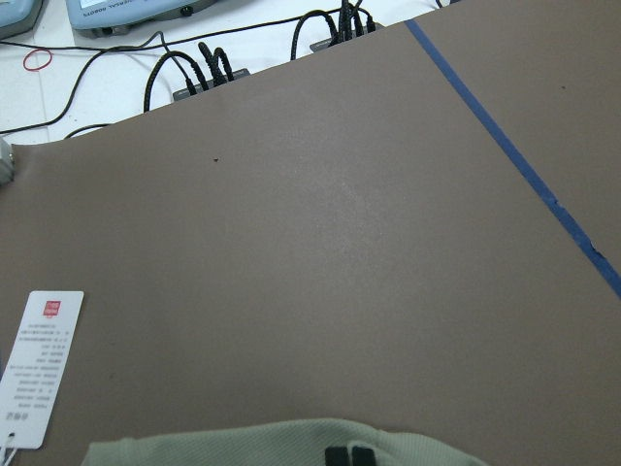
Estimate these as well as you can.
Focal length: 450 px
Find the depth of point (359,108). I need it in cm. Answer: Around 38.1 cm
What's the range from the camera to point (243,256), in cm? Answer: Around 32.2 cm
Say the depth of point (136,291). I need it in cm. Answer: Around 31.5 cm
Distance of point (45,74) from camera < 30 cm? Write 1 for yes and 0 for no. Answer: 0
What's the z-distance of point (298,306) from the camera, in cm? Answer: Around 30.1 cm
